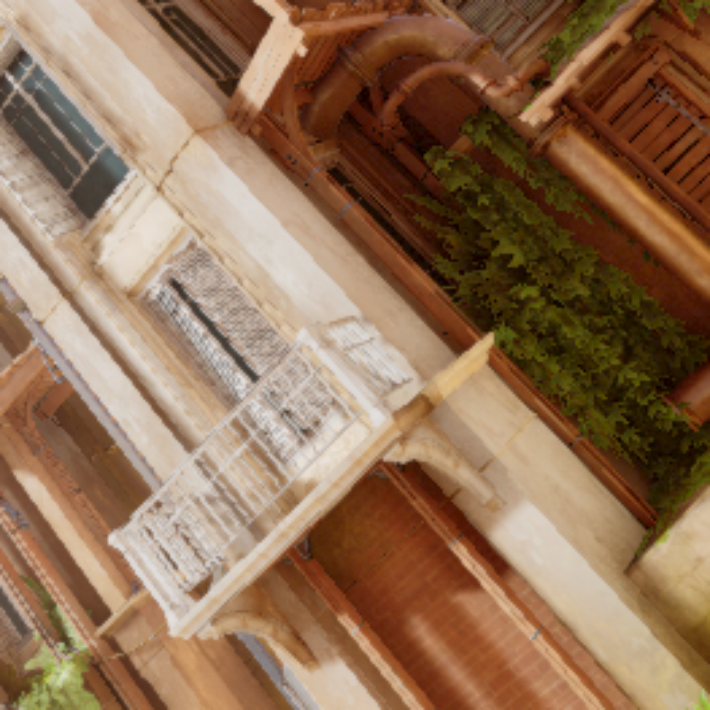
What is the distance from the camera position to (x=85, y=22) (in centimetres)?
984

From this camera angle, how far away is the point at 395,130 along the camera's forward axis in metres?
10.9

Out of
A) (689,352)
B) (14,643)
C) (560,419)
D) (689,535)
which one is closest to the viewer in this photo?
(689,535)

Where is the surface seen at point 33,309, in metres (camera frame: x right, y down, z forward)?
(-4.07, -0.63, 10.74)

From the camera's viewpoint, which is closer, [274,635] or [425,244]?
[274,635]

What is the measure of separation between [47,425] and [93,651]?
167 inches

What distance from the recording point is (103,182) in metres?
10.7

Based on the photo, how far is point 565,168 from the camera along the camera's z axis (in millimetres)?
10048

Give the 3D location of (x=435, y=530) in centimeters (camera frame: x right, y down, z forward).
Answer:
(77, 164, 893)

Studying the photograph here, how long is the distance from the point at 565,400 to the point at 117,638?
30.1 ft

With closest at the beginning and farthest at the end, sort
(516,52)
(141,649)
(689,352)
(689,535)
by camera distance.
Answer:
(689,535) < (689,352) < (516,52) < (141,649)

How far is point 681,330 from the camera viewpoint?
10151 millimetres

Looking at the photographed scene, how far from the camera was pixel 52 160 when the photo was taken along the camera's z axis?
1098 centimetres

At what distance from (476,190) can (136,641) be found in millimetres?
9558

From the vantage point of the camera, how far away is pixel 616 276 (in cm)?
1030

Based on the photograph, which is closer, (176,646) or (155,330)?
(155,330)

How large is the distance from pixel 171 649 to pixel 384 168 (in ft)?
28.8

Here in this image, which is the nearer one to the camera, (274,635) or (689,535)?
(689,535)

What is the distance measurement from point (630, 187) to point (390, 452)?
4352 mm

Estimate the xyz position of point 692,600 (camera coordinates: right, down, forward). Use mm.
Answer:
(3045, 2142, 8514)

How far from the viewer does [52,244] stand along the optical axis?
10610mm

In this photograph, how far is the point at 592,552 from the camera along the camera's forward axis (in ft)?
28.3

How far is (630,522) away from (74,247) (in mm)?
7117
